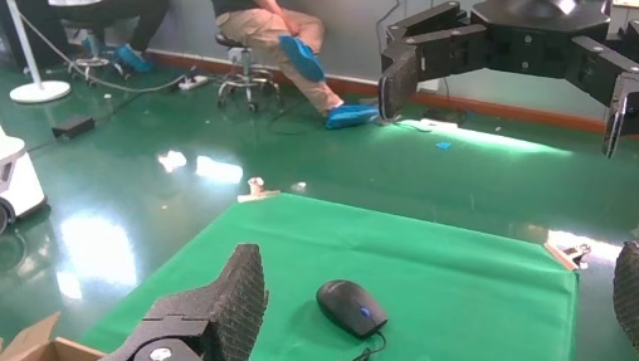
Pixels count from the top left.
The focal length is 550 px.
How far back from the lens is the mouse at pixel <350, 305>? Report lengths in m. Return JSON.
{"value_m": 0.732}
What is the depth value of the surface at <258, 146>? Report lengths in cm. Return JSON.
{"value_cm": 296.2}
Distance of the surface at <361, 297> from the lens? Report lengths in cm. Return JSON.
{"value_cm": 74.3}
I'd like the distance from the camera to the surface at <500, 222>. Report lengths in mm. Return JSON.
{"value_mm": 2263}
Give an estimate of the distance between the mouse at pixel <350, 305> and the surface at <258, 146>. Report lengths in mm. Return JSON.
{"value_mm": 2281}
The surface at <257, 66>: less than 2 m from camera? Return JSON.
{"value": false}
